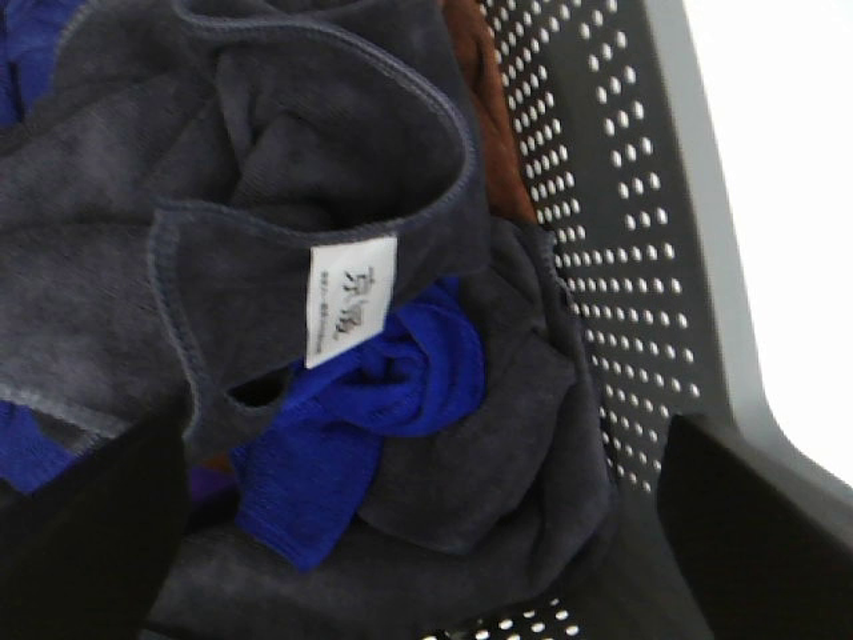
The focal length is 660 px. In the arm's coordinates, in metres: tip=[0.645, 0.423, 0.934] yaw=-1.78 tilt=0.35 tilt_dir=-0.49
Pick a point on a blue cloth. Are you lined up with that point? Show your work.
Blue cloth: at (359, 414)
Spot straight below the gripper: (381, 362)
Error right in the image ≈ -0.009 m
Error up in the image ≈ -0.020 m
Image right, in the arm's axes = (cos(yaw), sin(yaw)) = (cos(-1.78), sin(-1.78)) = (-0.208, -0.978)
Image up, in the arm's axes = (-sin(yaw), cos(yaw)) = (0.978, -0.208)
Move = error right · image right + error up · image up = -0.009 · (-0.208, -0.978) + (-0.020) · (0.978, -0.208) = (-0.018, 0.013) m
New position = tip + move = (0.645, 0.423) + (-0.018, 0.013) = (0.627, 0.436) m
Distance to move = √((-0.018)² + 0.013²) = 0.022 m
Lined up (within 0.02 m)? 0.022 ≥ 0.02, so no
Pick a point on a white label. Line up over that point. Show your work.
White label: at (351, 296)
Spot straight below the gripper: (381, 362)
Error right in the image ≈ -0.013 m
Error up in the image ≈ 0.028 m
Image right, in the arm's axes = (cos(yaw), sin(yaw)) = (cos(-1.78), sin(-1.78)) = (-0.208, -0.978)
Image up, in the arm's axes = (-sin(yaw), cos(yaw)) = (0.978, -0.208)
Move = error right · image right + error up · image up = -0.013 · (-0.208, -0.978) + 0.028 · (0.978, -0.208) = (0.030, 0.007) m
New position = tip + move = (0.645, 0.423) + (0.030, 0.007) = (0.675, 0.430) m
Distance to move = √(0.030² + 0.007²) = 0.031 m
Lined up already (within 0.02 m)? 0.031 ≥ 0.02, so no
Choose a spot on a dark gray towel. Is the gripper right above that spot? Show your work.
Dark gray towel: at (265, 146)
Spot straight below the gripper: (381, 362)
Error right in the image ≈ -0.039 m
Error up in the image ≈ 0.073 m
Image right, in the arm's axes = (cos(yaw), sin(yaw)) = (cos(-1.78), sin(-1.78)) = (-0.208, -0.978)
Image up, in the arm's axes = (-sin(yaw), cos(yaw)) = (0.978, -0.208)
Move = error right · image right + error up · image up = -0.039 · (-0.208, -0.978) + 0.073 · (0.978, -0.208) = (0.080, 0.023) m
New position = tip + move = (0.645, 0.423) + (0.080, 0.023) = (0.725, 0.446) m
Distance to move = √(0.080² + 0.023²) = 0.083 m
Lined up (within 0.02 m)? 0.083 ≥ 0.02, so no
